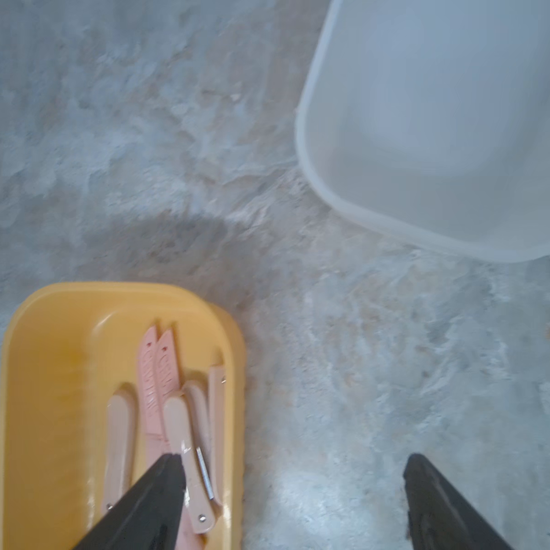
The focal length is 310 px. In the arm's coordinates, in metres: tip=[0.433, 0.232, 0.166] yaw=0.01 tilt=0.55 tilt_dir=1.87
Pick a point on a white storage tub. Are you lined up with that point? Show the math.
White storage tub: at (470, 113)
Spot straight below the gripper: (326, 371)
Gap right in the image ~ 0.107 m
Gap up in the image ~ 0.182 m
Image right, in the arm's axes = (cos(yaw), sin(yaw)) = (cos(0.01), sin(0.01)) = (1.000, 0.010)
Image up, in the arm's axes = (-sin(yaw), cos(yaw)) = (-0.010, 1.000)
Move = gap right * image right + gap up * image up = 0.107 * (1.000, 0.010) + 0.182 * (-0.010, 1.000) = (0.105, 0.183) m
Goal = tip + move = (0.433, 0.232) + (0.105, 0.183) = (0.538, 0.415) m
Length of the move = sqrt(0.105**2 + 0.183**2) = 0.211 m
Lined up (within 0.02 m)? 0.211 >= 0.02, so no
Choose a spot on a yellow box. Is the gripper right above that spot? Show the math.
Yellow box: at (79, 325)
Spot straight below the gripper: (326, 371)
Gap right in the image ~ -0.206 m
Gap up in the image ~ 0.030 m
Image right, in the arm's axes = (cos(yaw), sin(yaw)) = (cos(0.01), sin(0.01)) = (1.000, 0.010)
Image up, in the arm's axes = (-sin(yaw), cos(yaw)) = (-0.010, 1.000)
Move = gap right * image right + gap up * image up = -0.206 * (1.000, 0.010) + 0.030 * (-0.010, 1.000) = (-0.206, 0.028) m
Goal = tip + move = (0.433, 0.232) + (-0.206, 0.028) = (0.227, 0.260) m
Length of the move = sqrt((-0.206)**2 + 0.028**2) = 0.208 m
Lined up (within 0.02 m)? 0.208 >= 0.02, so no
